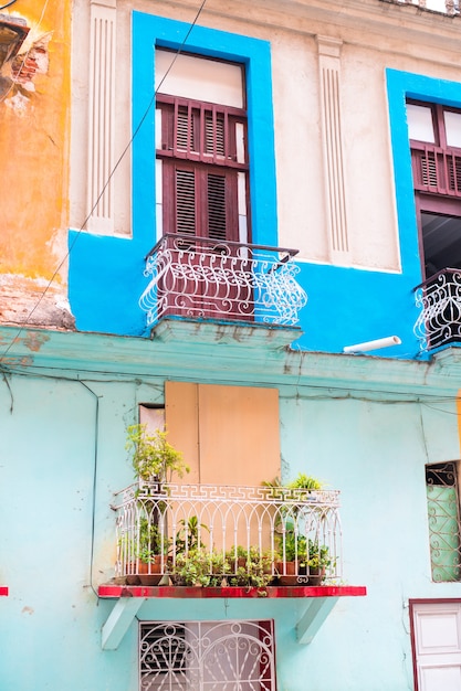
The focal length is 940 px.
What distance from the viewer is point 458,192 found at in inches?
455

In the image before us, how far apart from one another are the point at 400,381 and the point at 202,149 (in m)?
3.35

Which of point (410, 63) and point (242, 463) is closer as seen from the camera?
point (242, 463)

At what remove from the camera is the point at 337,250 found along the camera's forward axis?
414 inches

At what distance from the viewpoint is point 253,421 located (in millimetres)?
9578

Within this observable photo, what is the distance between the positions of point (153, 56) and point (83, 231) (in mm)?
2263

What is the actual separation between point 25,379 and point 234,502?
2268 millimetres

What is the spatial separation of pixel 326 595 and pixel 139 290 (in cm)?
347

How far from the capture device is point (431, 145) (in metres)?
11.7

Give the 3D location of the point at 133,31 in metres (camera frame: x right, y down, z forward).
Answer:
(-1.06, -3.42, 10.25)

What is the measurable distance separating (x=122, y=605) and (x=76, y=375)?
2.24m

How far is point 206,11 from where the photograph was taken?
1071cm

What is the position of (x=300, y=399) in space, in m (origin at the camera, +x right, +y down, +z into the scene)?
(0.73, 0.56, 9.88)

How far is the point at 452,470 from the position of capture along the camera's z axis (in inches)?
414

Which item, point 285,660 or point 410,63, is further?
point 410,63

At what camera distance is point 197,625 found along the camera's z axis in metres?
8.83

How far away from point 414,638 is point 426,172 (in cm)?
547

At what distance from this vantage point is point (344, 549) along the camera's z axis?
9500 mm

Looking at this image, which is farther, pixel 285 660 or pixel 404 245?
pixel 404 245

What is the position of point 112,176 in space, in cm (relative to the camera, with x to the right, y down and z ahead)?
(-122, -175, 971)

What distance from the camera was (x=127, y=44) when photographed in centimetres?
1022
